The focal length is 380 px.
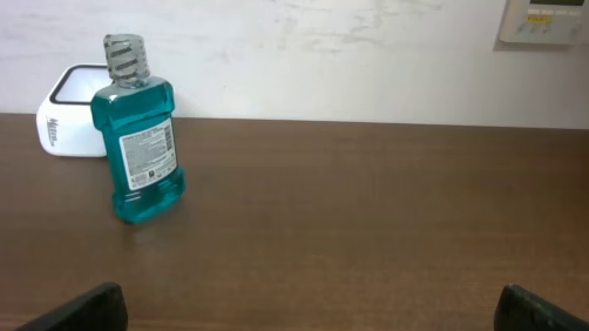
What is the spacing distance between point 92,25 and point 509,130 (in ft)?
2.231

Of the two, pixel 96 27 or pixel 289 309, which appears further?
pixel 96 27

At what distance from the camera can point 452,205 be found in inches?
17.09

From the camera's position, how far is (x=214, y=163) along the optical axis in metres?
0.501

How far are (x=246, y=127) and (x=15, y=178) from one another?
30.1 centimetres

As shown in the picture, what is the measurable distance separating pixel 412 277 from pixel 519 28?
0.438 meters

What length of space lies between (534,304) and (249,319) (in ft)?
0.814

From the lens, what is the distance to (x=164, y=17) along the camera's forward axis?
21.86 inches

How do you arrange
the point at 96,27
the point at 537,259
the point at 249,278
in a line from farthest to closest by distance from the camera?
the point at 96,27, the point at 537,259, the point at 249,278

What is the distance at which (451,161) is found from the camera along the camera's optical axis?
526 millimetres

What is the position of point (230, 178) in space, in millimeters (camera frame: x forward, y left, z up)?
(470, 78, -16)

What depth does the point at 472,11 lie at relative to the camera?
544 millimetres

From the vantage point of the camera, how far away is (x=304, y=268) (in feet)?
1.123

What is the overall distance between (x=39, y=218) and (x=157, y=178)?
128mm

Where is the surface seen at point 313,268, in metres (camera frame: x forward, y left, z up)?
(0.342, -0.018, -0.092)

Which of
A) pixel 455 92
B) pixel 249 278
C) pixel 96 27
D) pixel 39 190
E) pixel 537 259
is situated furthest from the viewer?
pixel 455 92

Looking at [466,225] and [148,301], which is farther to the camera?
[466,225]

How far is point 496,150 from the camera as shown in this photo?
56.1 centimetres

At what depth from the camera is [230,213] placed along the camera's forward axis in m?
0.411

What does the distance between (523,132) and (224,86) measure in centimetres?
50.4

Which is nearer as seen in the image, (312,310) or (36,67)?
(312,310)

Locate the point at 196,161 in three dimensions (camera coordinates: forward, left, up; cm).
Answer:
(50.2, 12.7, 0.5)

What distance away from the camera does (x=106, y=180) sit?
18.07 inches
